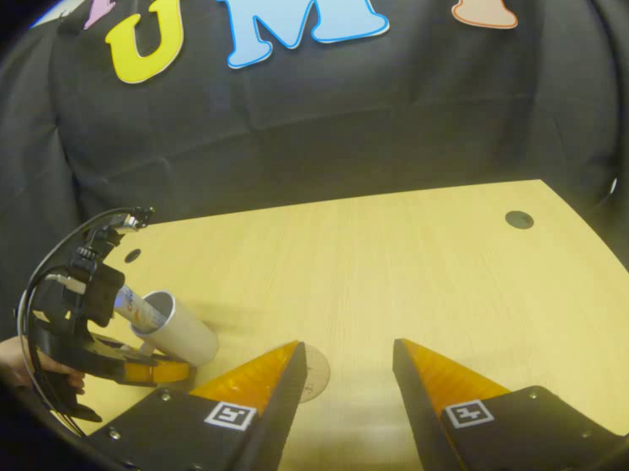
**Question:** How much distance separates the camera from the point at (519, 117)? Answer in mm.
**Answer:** 398

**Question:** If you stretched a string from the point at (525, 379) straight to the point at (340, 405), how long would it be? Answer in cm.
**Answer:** 19.6

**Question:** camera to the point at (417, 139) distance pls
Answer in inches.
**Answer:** 19.8

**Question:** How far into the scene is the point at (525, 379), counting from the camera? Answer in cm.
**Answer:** 17.4

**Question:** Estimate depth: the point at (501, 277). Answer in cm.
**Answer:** 29.7

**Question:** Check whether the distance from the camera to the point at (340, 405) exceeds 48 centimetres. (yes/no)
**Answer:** No

